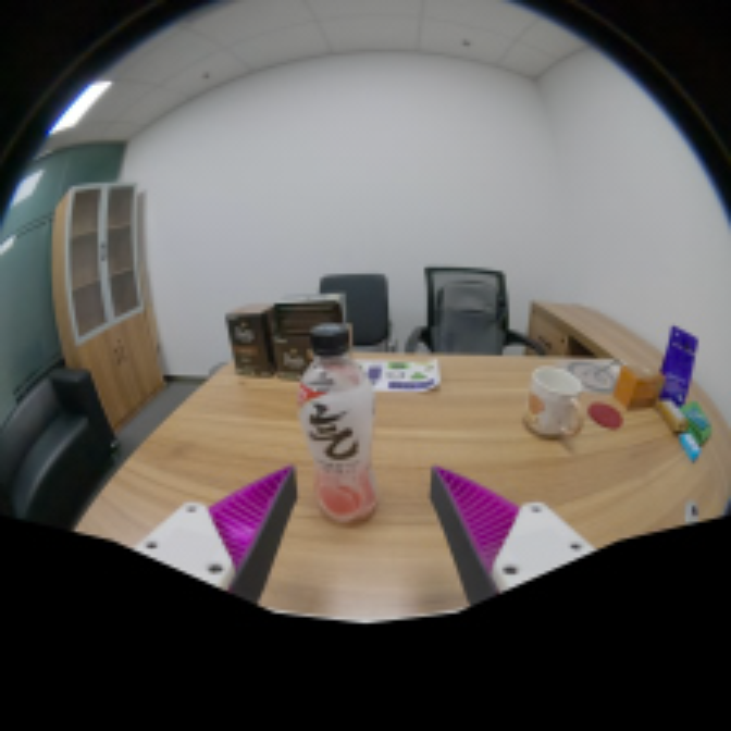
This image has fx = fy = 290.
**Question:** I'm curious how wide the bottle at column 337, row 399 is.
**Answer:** 0.055 meters.

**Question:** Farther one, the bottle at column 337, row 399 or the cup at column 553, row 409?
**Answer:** The cup.

